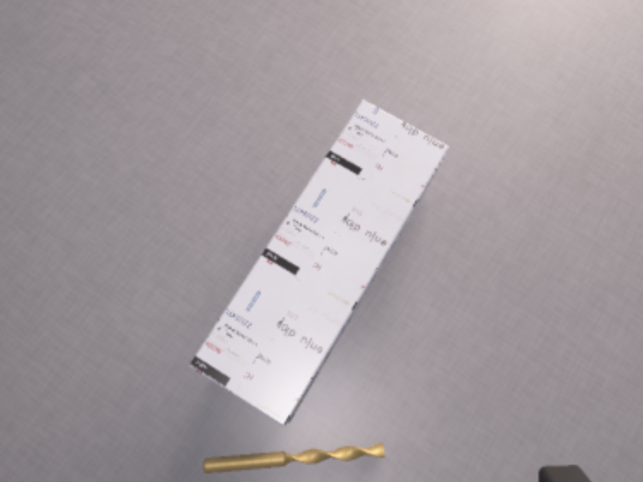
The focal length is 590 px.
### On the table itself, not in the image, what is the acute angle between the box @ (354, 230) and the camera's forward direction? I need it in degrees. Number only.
29

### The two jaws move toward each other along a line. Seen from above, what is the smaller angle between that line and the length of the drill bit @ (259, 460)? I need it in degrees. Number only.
2

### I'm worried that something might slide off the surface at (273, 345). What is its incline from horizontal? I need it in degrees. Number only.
0

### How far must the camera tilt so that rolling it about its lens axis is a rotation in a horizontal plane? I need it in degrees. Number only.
15

